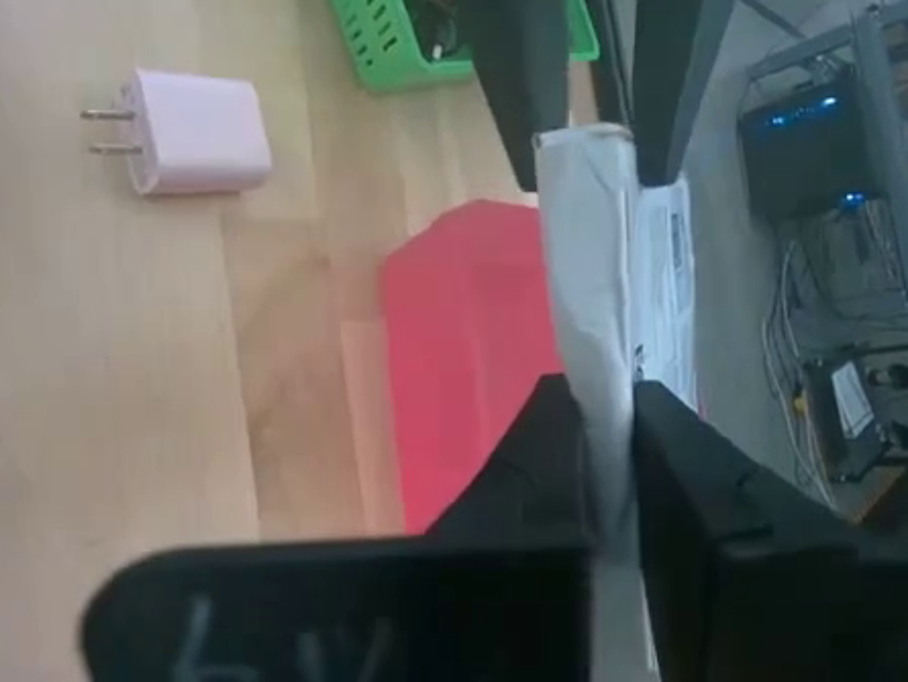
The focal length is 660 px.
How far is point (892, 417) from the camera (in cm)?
336.6
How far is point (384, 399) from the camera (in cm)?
31.1
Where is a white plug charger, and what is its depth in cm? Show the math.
Pixel: (190, 131)
Endpoints: (175, 74), (175, 195)
Size in the image = 195 − 74 = 121 px
True size ≈ 4.3 cm
Distance = focal length × true size / size in the image = 660 × 4.3 / 121 = 23.5 cm
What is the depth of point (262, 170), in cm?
26.1
